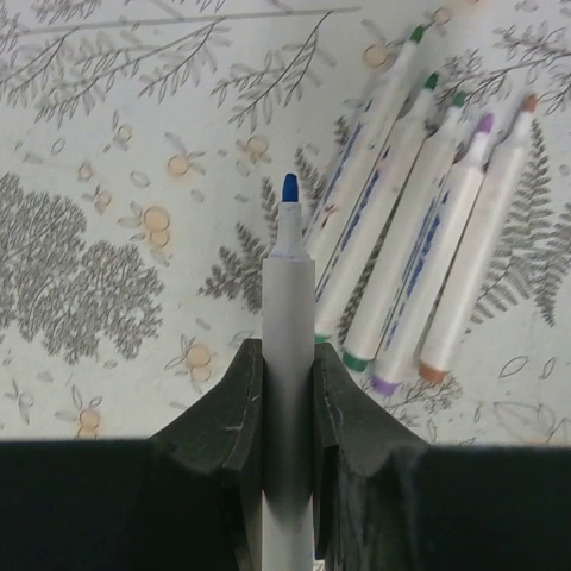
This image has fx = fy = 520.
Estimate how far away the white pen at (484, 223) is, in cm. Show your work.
Actual size: about 11.4 cm
Edge pixels: (428, 381), (532, 94)
Size in pixels = sqrt((532 - 428)^2 + (381 - 94)^2) = 305 px
Distance = focal length * actual size / size in pixels = 520 * 11.4 / 305 = 19.4 cm
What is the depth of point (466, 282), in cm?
19.0
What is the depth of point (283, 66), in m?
0.200
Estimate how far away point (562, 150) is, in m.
0.190
